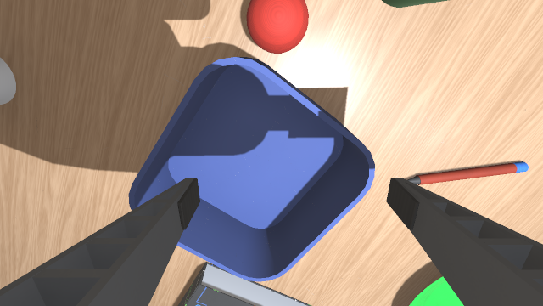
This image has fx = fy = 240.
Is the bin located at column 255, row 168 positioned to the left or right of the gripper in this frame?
left
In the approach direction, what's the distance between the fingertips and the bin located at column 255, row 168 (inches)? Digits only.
4.0
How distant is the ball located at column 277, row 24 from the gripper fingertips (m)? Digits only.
0.102
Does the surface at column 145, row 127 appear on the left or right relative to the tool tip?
left
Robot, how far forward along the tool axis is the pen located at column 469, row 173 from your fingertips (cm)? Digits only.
9.9
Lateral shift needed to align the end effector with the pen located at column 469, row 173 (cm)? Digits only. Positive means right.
+17.5
